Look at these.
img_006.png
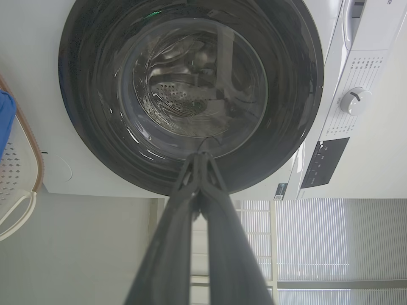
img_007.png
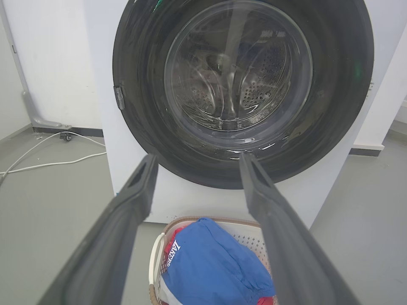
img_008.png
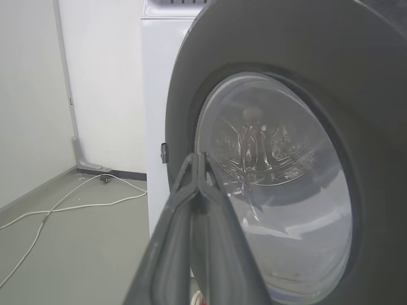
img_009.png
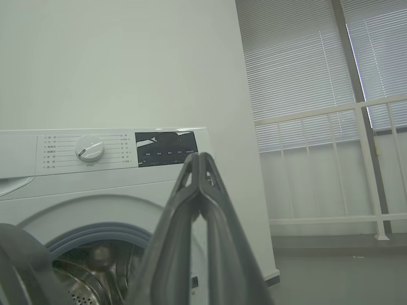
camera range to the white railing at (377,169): 1524 millimeters.
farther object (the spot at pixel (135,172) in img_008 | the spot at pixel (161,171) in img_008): The spot at pixel (135,172) in img_008.
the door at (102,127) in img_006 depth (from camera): 434 millimeters.
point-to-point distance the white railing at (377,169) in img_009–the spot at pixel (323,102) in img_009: 645 millimeters.
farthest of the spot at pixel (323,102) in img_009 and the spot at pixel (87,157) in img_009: The spot at pixel (323,102) in img_009.
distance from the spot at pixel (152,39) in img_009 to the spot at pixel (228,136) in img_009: 682 millimeters.
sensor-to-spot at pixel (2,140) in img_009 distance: 373 millimeters.
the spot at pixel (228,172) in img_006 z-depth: 500 millimeters.
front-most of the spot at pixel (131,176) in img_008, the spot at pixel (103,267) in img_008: The spot at pixel (103,267) in img_008.
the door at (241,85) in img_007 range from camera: 474 millimeters.
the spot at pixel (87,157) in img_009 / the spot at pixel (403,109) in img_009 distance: 2002 millimeters.
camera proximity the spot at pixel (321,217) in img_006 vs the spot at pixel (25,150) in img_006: The spot at pixel (25,150) in img_006.
